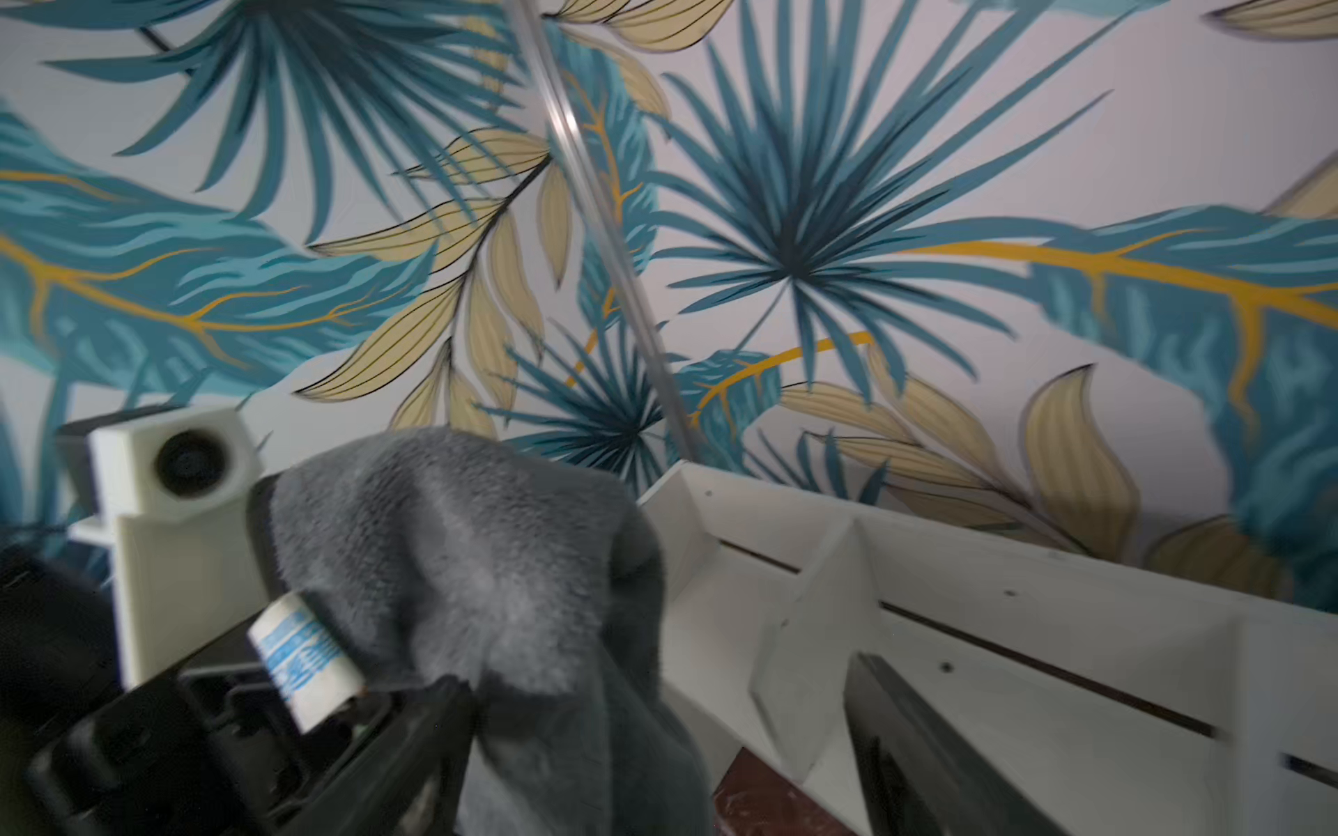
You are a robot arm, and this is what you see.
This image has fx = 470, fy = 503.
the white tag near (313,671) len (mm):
27
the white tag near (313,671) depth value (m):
0.098
